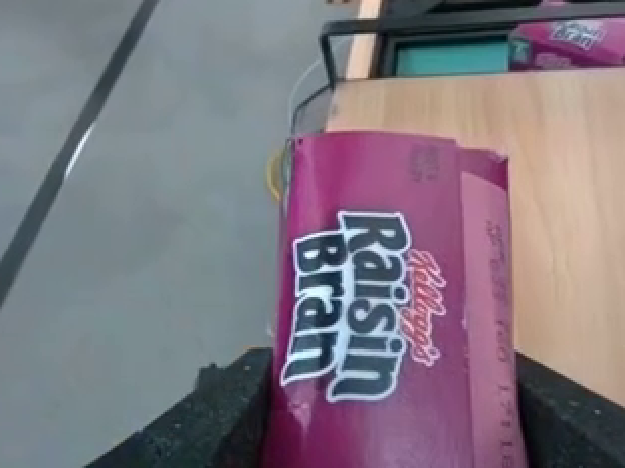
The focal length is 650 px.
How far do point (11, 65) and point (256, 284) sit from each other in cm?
161.0

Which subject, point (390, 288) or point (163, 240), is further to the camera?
point (163, 240)

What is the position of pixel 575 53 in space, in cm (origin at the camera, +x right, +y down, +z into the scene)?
(14.9, -10.2, 36.8)

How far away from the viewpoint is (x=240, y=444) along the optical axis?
0.079 m

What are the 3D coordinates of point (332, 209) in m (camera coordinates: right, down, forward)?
(0.003, -0.003, 0.095)

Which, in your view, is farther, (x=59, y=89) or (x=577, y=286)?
(x=59, y=89)

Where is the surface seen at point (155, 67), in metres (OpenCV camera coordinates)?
(-0.555, -0.589, 2.346)

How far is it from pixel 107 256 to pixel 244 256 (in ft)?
1.301

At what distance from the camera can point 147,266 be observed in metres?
1.729

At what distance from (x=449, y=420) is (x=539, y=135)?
0.234m

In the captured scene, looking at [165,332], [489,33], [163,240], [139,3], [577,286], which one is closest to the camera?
[577,286]

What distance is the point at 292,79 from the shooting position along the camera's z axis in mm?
2142

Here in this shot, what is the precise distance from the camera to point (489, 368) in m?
0.085

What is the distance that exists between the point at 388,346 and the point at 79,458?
4.859 ft

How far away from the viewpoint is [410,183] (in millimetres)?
97

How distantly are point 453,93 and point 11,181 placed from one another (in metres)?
2.056

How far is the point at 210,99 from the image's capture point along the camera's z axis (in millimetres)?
2158

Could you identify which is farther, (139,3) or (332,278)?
(139,3)

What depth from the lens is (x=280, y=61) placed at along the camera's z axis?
2.216 meters

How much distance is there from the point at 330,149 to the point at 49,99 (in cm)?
248.6

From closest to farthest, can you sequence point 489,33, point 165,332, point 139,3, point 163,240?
point 489,33
point 165,332
point 163,240
point 139,3

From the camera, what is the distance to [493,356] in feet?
0.281

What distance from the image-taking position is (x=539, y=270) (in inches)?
9.48
